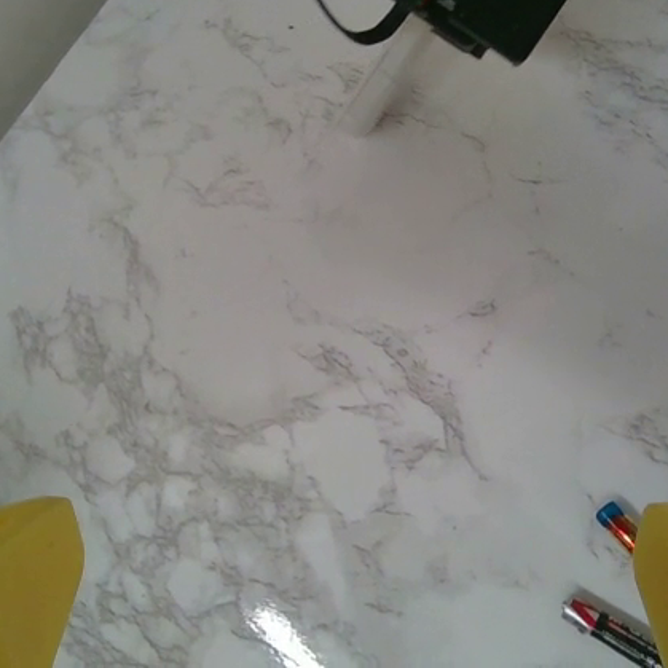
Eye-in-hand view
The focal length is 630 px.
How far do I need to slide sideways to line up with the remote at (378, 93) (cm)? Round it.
1cm right
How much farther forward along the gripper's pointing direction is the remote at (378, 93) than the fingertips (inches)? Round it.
12in
